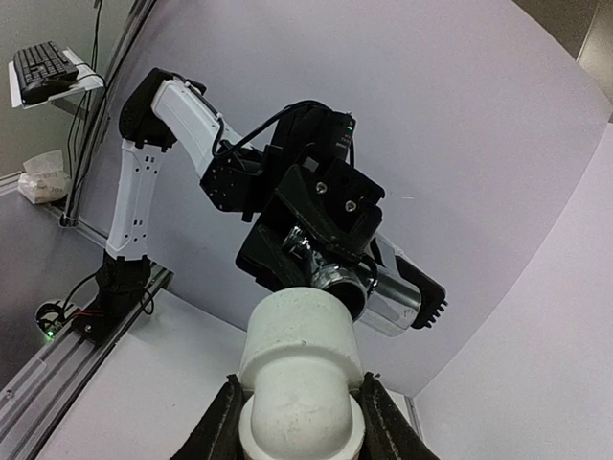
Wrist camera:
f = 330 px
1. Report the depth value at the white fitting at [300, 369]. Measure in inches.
3.2 in.
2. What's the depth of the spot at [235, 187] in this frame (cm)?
30.7 cm.
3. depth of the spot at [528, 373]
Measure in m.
0.536 m.
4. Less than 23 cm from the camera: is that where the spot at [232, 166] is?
No.
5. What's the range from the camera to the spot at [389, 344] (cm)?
78.3 cm.
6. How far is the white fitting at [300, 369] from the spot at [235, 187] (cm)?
24.7 cm.
